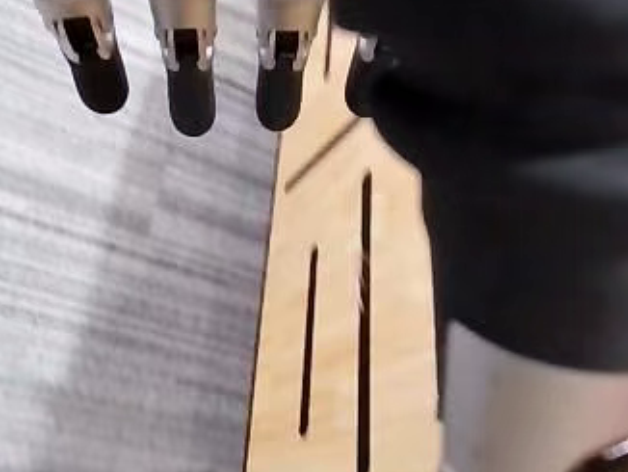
* **distance from point (596, 349) to point (609, 307) (cm):** 0.7
* **distance camera to point (609, 307) (cm):** 6.8
* **estimated depth of point (293, 74) (cm):** 17.1
